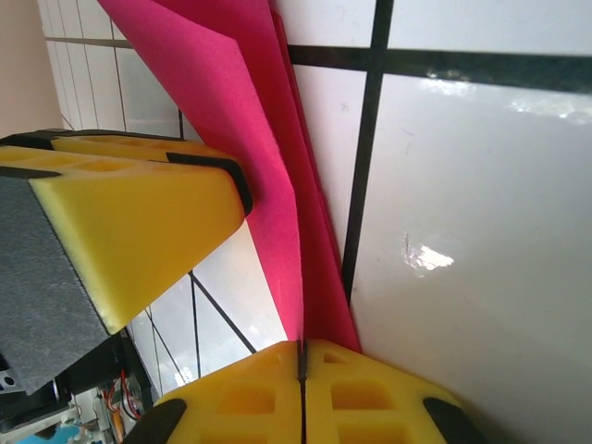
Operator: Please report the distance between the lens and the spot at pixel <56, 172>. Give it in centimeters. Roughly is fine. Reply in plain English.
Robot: The spot at pixel <56, 172> sits 7 centimeters from the camera.
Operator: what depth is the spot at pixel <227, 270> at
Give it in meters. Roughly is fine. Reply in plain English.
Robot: Along the camera's viewing axis, the spot at pixel <227, 270> is 0.14 meters out.
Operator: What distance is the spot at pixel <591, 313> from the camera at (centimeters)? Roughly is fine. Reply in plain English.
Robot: The estimated depth of the spot at pixel <591, 313> from the camera is 5 centimeters.
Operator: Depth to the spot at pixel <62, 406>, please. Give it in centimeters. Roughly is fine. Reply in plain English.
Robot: From the lens, the spot at pixel <62, 406> is about 39 centimeters away.
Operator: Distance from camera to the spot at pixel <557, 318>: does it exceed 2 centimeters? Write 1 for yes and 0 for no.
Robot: 1
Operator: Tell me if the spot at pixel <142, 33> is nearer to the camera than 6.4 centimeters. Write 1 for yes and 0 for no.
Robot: 0
